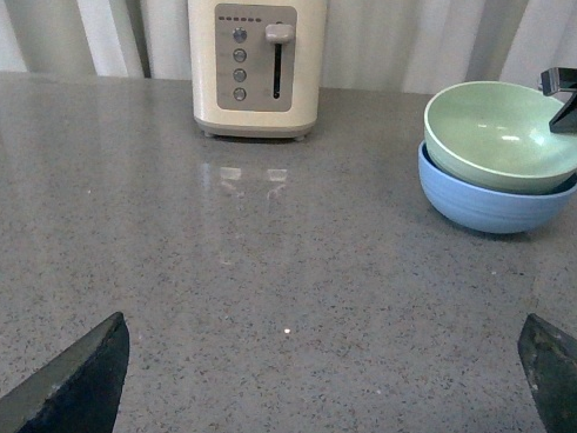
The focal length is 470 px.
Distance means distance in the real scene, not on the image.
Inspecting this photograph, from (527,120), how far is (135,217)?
14.64 inches

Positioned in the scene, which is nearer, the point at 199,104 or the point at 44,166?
the point at 44,166

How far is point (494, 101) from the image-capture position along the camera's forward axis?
1.471ft

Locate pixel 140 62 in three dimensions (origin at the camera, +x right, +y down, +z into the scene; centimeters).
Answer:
(-25.4, -26.3, 80.4)

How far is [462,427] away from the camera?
24.8 centimetres

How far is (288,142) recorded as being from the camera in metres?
0.590

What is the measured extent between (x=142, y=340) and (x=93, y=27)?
645mm

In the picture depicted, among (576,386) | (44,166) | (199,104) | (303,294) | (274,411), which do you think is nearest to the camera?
(576,386)

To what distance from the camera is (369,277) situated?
1.181ft

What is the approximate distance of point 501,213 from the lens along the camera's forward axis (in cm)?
37.3

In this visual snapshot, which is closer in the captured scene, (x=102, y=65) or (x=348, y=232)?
(x=348, y=232)

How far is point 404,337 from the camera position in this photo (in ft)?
1.003

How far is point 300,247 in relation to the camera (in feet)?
1.281

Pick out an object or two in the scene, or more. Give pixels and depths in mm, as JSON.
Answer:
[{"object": "green bowl", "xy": [502, 137], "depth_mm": 458}]

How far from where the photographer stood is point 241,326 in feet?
1.000

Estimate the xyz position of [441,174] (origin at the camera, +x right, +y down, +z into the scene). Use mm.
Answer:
(123, -34, 383)

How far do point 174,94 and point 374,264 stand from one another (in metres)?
0.503

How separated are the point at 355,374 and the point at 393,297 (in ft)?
0.270
